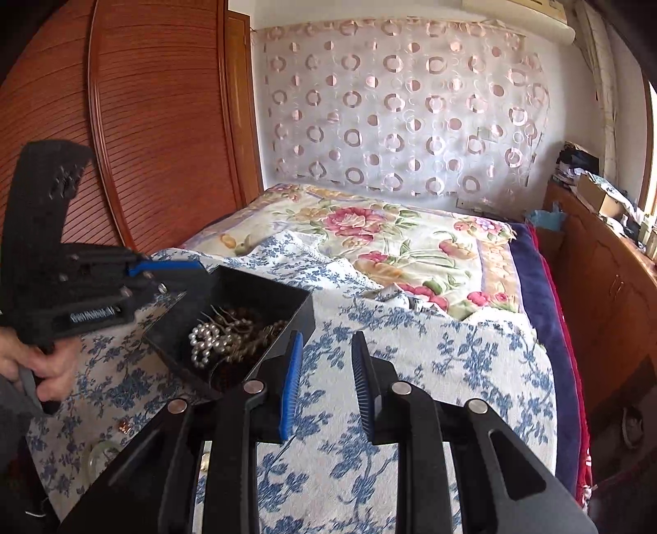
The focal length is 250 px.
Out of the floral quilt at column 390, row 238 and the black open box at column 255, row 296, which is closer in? The black open box
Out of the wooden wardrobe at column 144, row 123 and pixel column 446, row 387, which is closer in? Pixel column 446, row 387
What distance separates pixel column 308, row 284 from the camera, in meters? Roughly 0.689 meters
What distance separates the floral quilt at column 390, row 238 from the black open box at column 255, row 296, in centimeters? Roughly 81.9 centimeters
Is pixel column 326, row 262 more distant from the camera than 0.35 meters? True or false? True
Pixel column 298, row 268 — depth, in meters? Roughly 0.799 meters
